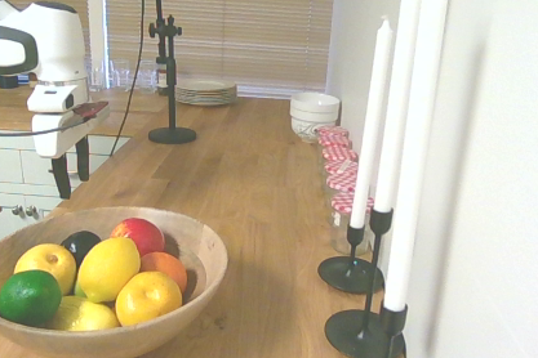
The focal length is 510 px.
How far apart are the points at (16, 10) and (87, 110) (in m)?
0.225
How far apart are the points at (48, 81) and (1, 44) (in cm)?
9.2
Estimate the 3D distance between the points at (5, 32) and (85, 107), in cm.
20.4
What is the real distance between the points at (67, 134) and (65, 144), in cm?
2.1
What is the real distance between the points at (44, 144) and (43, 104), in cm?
6.8
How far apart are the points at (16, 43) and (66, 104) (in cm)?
12.8
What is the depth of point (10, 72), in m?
0.871
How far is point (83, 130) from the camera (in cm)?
97.6
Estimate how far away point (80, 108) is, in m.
0.929
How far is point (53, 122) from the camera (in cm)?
85.0
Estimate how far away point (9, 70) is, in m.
0.863
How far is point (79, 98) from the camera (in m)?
0.901
